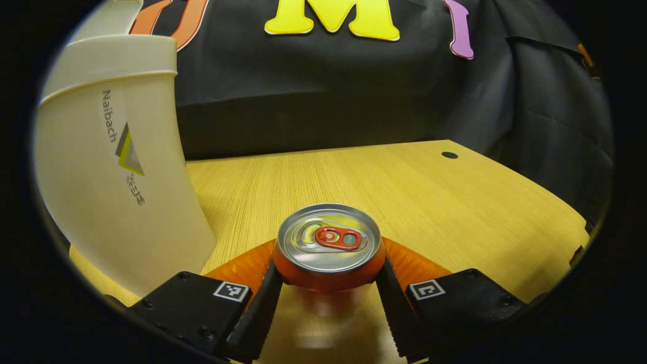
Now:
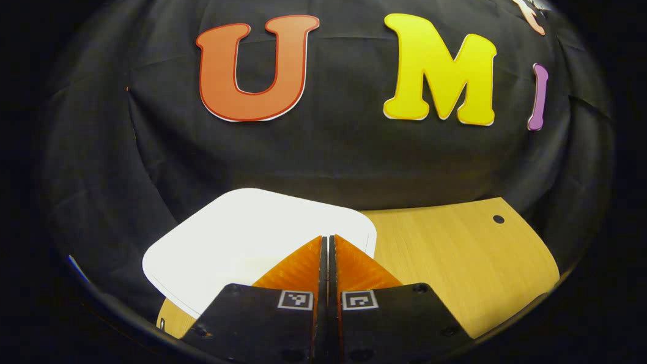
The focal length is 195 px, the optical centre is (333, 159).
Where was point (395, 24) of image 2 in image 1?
out of view
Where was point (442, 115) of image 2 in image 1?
[330, 28]
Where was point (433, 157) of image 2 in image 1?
[332, 73]
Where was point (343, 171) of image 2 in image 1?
[232, 97]
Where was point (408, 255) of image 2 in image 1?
[315, 187]
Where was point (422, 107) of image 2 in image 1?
[305, 23]
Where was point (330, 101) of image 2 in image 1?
[218, 33]
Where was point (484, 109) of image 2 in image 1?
[383, 25]
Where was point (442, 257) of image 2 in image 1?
[368, 187]
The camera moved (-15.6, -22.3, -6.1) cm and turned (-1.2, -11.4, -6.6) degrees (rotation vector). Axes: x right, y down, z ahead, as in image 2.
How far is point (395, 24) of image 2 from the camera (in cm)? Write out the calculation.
Same point in image 1: out of view, so can't triangulate
Estimated depth: about 31.9 cm
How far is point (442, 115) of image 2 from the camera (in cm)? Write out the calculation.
Same point in image 1: (330, 28)
Lens distortion: too large to triangulate
Estimated depth: about 40.6 cm
